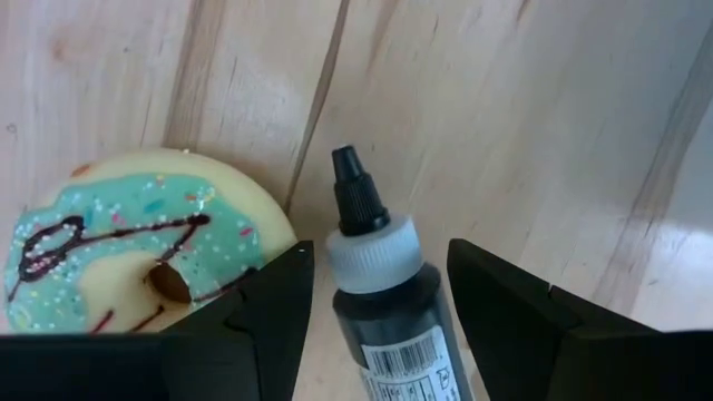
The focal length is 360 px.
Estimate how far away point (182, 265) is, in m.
0.10
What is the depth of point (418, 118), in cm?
12.1
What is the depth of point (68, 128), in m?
0.11
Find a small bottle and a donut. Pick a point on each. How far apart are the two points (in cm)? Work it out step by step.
Small bottle: pixel (390, 304), depth ≈ 9.1 cm
Donut: pixel (142, 240), depth ≈ 9.4 cm
Gap in the image plane ≈ 6.7 cm
Depth gap = 9.4 − 9.1 = 0.3 cm
Total distance = √(gap in the image plane² + depth gap²) = √(6.7² + 0.3²) = 6.7 cm
